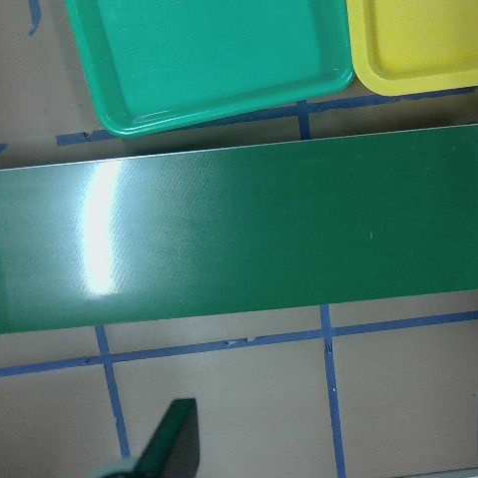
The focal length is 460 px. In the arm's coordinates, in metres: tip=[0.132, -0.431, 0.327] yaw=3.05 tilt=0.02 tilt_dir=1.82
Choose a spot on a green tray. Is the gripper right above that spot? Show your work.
Green tray: at (170, 65)
Going straight down, the gripper lands at: (313, 266)
Gap right in the picture ≈ -0.133 m
Gap up in the picture ≈ 0.193 m
Picture right, in the arm's axes = (cos(yaw), sin(yaw)) = (cos(3.05), sin(3.05)) = (-0.996, 0.091)
Picture up, in the arm's axes = (-sin(yaw), cos(yaw)) = (-0.091, -0.996)
Move = gap right × picture right + gap up × picture up = -0.133 × (-0.996, 0.091) + 0.193 × (-0.091, -0.996) = (0.115, -0.204) m
Goal = tip + move = (0.132, -0.431) + (0.115, -0.204) = (0.247, -0.635) m
Distance to move = √(0.115² + (-0.204)²) = 0.234 m
Lined up (within 0.02 m)? 0.234 ≥ 0.02, so no
